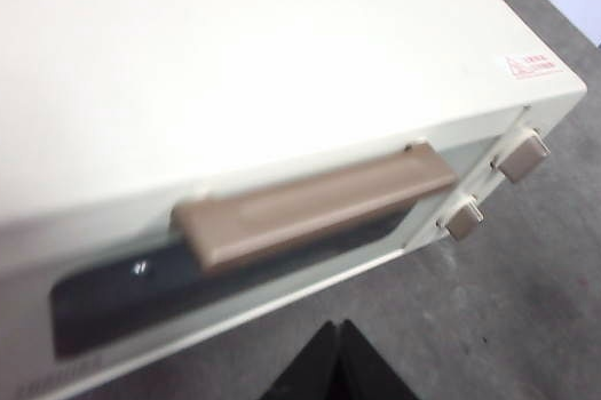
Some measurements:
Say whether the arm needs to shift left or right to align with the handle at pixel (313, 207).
Left

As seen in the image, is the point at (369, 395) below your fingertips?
Yes

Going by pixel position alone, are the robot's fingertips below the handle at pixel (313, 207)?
Yes

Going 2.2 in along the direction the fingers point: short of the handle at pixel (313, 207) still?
Yes

